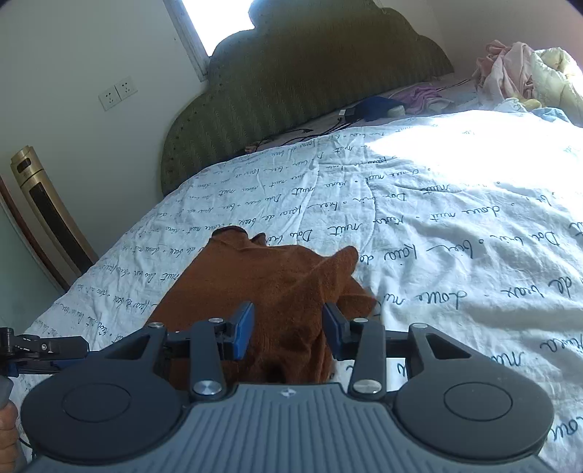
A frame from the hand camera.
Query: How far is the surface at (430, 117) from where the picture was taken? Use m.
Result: The distance between the lens and the surface at (430, 117) is 0.515 m.
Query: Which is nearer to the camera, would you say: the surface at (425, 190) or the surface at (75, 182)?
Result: In this photo, of the surface at (425, 190) and the surface at (75, 182), the one closer to the camera is the surface at (425, 190).
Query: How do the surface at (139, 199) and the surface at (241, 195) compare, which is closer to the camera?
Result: Between the surface at (139, 199) and the surface at (241, 195), the lens is nearest to the surface at (241, 195).
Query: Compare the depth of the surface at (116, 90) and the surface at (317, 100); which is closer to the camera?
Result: Comparing the surface at (116, 90) and the surface at (317, 100), the smaller distance from the camera belongs to the surface at (116, 90).
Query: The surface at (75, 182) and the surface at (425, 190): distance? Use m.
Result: The distance from the surface at (75, 182) to the surface at (425, 190) is 1.324 m.
